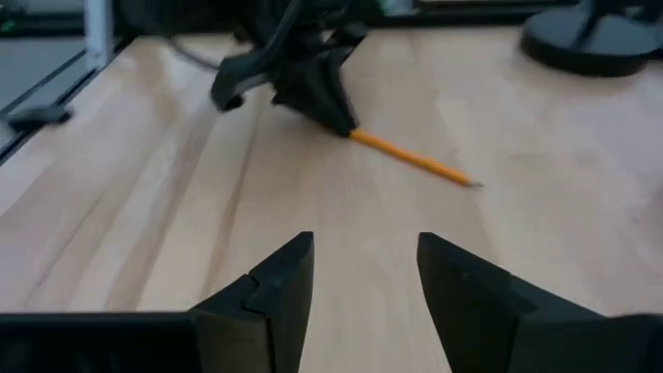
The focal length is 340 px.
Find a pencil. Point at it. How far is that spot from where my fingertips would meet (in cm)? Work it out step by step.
Where the fingertips would meet: at (365, 245), depth ≈ 10.9 cm
Pencil: at (359, 136), depth ≈ 31.9 cm
Forward = object depth − fingertip depth = 31.9 − 10.9 = 21.0 cm
Right of the fingertips ≈ 1.5 cm
Down from the fingertips ≈ -6.8 cm
Distance = √(forward² + right² + down²) = √(21.0² + 1.5² + (-6.8)²) = 22.1 cm
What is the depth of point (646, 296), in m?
0.20
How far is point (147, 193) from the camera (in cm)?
27.6
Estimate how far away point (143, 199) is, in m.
0.27
